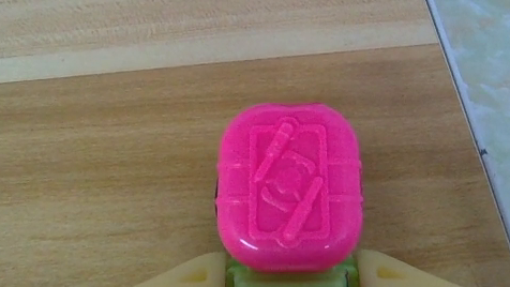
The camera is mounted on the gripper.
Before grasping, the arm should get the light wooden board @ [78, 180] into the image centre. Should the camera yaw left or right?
left
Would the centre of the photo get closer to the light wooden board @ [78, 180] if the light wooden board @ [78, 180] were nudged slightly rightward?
yes
